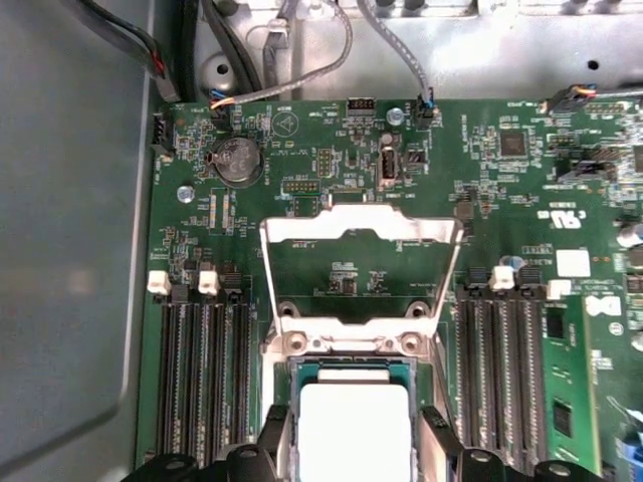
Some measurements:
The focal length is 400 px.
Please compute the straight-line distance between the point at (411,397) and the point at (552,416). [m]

0.053 meters

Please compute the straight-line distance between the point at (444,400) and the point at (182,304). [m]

0.113 meters

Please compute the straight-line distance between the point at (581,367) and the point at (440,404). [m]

0.054 meters

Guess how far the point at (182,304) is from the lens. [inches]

6.6 inches

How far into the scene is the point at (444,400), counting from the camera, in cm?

15.1 centimeters

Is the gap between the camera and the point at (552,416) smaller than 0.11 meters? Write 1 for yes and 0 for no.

0

